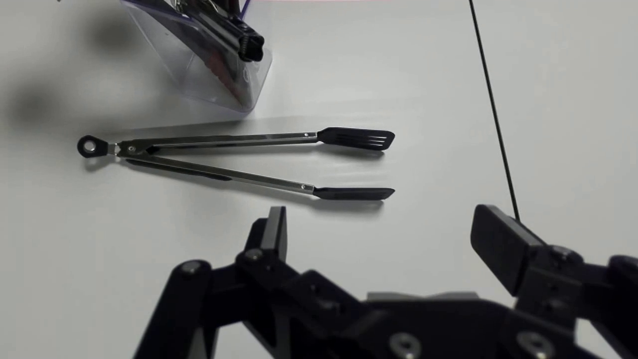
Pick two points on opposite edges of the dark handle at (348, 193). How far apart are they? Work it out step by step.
Physical size: about 9.0 cm
Edges: (313, 193), (392, 194)
Size in the image = sqrt((392 - 313)^2 + (194 - 193)^2) = 79 px
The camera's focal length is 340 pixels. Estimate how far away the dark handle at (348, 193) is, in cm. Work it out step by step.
Depth = focal length * physical size / size in the image = 340 * 9.0 / 79 = 38.7 cm
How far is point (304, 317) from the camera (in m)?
0.08
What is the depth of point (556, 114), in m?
0.46
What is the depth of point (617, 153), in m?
0.45
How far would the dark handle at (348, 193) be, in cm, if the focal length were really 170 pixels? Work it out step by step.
Depth = focal length * physical size / size in the image = 170 * 9.0 / 79 = 19.4 cm
